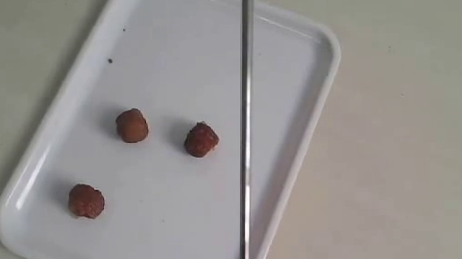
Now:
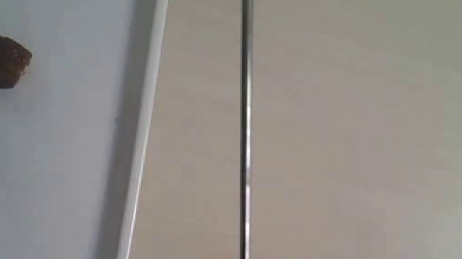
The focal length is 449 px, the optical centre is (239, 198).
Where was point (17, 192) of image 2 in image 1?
[186, 229]
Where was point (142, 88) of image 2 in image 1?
[290, 174]
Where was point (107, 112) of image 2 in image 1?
[260, 186]
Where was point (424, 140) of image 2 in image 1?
out of view
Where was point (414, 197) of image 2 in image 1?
out of view
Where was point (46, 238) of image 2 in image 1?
out of view
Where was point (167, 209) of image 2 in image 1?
out of view
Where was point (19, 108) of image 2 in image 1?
[202, 172]
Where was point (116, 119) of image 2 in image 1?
[265, 193]
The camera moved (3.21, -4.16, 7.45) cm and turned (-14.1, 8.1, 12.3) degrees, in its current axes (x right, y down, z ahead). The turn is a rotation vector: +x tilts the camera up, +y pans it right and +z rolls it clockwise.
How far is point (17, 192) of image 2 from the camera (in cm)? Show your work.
In image 1: (186, 229)
Lens distortion: small
With the camera's turn undone = (186, 229) rotated by (14.1, -8.1, -12.3) degrees = (115, 136)
Disparity in x = 115 − 17 = 98 px
Pixels from centre = 115 − 239 = -124 px
Depth = (focal length × move right − pixels from centre × move ahead) / disparity = (449 × 3.21 − (-124) × 7.45) / 98 = (1441.29 − (-923.8)) / 98 = 2365.09 / 98 = 24.1 cm
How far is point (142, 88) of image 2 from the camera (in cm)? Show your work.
In image 1: (290, 174)
Lens distortion: small
With the camera's turn undone = (290, 174) rotated by (14.1, -8.1, -12.3) degrees = (209, 56)
Disparity in x = 209 − 142 = 67 px
Pixels from centre = 209 − 239 = -30 px
Depth = (focal length × move right − pixels from centre × move ahead) / disparity = (449 × 3.21 − (-30) × 7.45) / 67 = (1441.29 − (-223.5)) / 67 = 1664.79 / 67 = 24.8 cm
